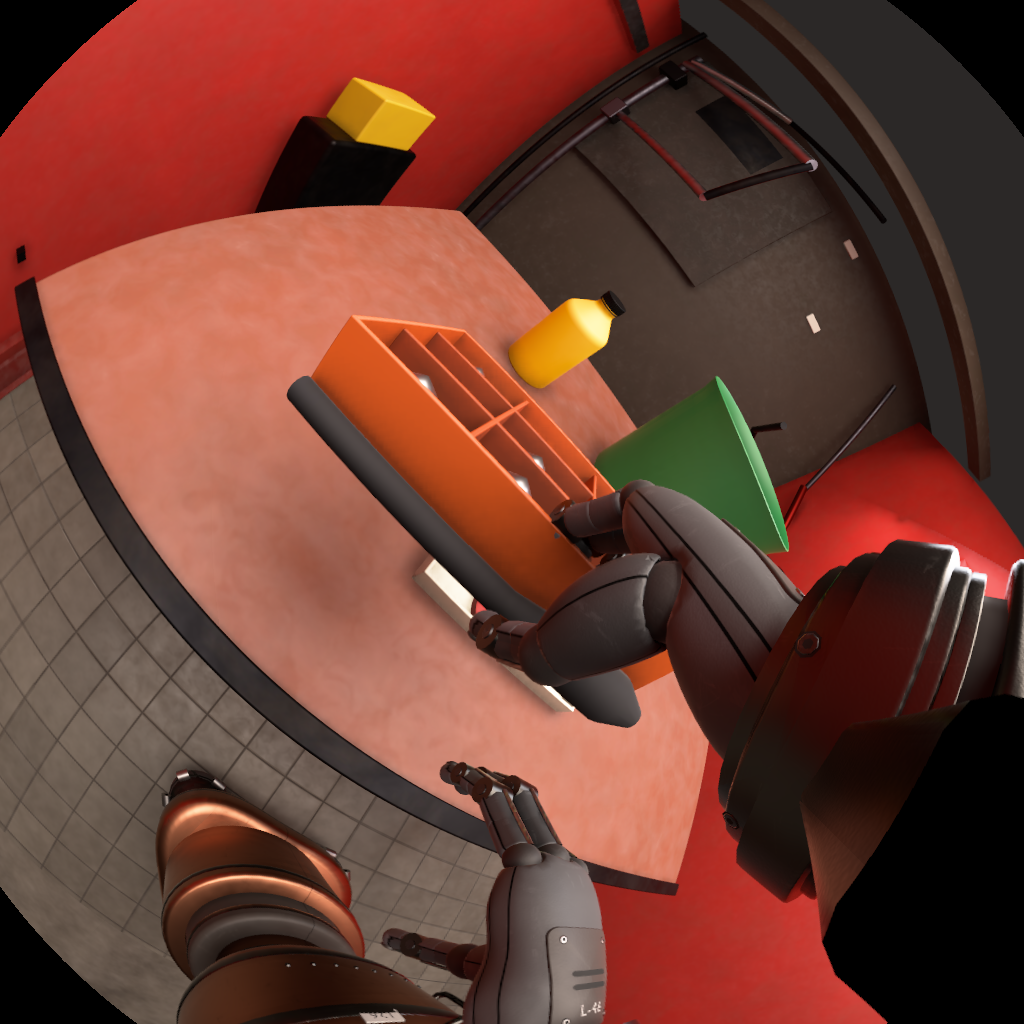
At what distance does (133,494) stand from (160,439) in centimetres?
5.7

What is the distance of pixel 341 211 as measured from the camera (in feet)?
1.60

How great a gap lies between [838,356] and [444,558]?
2.76 m

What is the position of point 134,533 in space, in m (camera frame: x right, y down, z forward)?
(-0.294, 0.017, 0.194)

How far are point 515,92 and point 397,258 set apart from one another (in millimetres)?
1764

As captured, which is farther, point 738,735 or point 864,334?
point 864,334

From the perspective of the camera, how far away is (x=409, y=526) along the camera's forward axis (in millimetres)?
146

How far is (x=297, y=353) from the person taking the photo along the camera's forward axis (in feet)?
1.19

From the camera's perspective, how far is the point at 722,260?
5.362 feet

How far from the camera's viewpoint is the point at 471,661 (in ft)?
1.29

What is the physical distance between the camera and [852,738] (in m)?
0.02

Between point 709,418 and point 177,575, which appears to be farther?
point 709,418

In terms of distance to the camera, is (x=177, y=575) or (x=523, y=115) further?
(x=523, y=115)

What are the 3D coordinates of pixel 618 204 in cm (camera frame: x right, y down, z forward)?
(64.1, -185.0, 171.8)

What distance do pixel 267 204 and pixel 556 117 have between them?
185.9 cm

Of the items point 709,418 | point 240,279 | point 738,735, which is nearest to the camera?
point 738,735

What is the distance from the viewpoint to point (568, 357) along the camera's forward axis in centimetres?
61.4

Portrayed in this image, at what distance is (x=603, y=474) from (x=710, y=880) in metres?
1.57

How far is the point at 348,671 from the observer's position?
29.8 centimetres

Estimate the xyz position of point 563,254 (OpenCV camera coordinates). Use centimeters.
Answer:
(33.0, -164.8, 205.1)

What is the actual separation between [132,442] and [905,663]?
0.42 meters

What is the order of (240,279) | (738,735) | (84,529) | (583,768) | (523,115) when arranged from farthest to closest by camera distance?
(523,115), (84,529), (583,768), (240,279), (738,735)

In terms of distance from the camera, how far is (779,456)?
2223 millimetres
